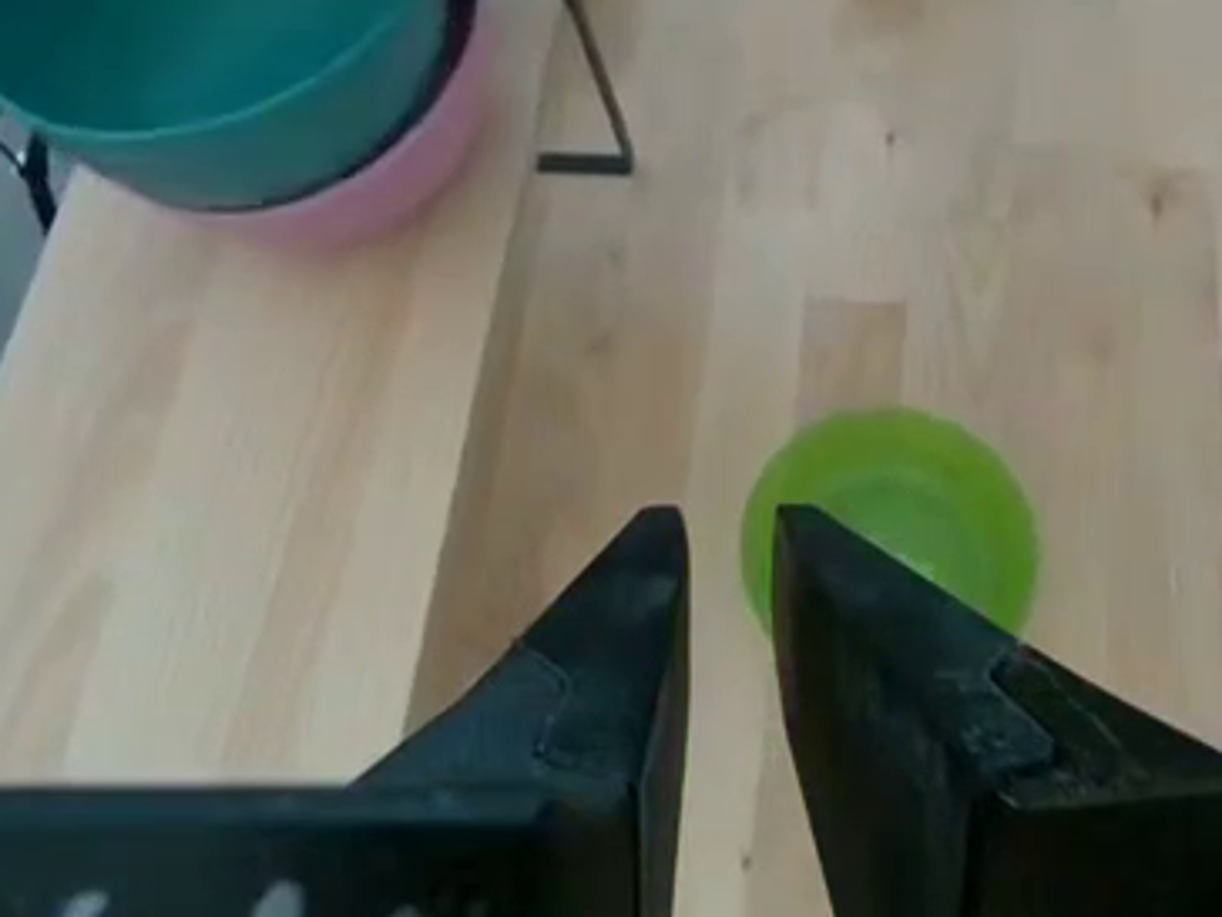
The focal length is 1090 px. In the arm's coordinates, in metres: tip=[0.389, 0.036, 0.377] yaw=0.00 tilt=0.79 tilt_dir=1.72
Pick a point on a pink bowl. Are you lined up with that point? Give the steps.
Pink bowl: at (387, 172)
Spot straight below the gripper: (819, 785)
Offset right in the picture ≈ -0.124 m
Offset up in the picture ≈ 0.178 m
Picture right, in the arm's axes = (cos(yaw), sin(yaw)) = (cos(0.00), sin(0.00)) = (1.000, 0.000)
Picture up, in the arm's axes = (-sin(yaw), cos(yaw)) = (0.000, 1.000)
Move = offset right · picture right + offset up · picture up = -0.124 · (1.000, 0.000) + 0.178 · (0.000, 1.000) = (-0.124, 0.178) m
Goal = tip + move = (0.389, 0.036) + (-0.124, 0.178) = (0.265, 0.214) m
Distance to move = √((-0.124)² + 0.178²) = 0.217 m
Lined up (within 0.02 m)? 0.217 ≥ 0.02, so no
